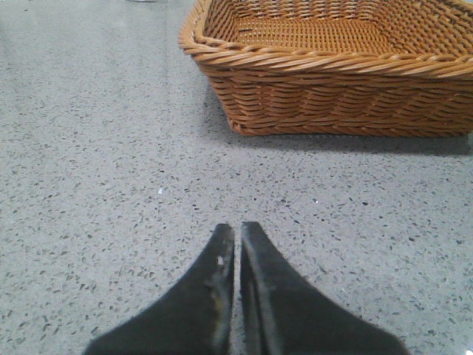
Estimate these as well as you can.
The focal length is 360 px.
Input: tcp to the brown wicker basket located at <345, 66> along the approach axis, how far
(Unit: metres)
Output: 0.101 m or so.
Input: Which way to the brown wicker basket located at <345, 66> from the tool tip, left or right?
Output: Should be right.
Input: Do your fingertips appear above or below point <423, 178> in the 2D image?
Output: In the 2D image, the fingertips are below point <423, 178>.
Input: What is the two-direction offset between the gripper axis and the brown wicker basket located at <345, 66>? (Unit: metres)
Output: Shift 0.059 m right and 0.051 m up.
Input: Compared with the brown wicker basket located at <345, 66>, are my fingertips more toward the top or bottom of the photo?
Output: The fingertips are nearer the bottom of the photo than the brown wicker basket located at <345, 66>.
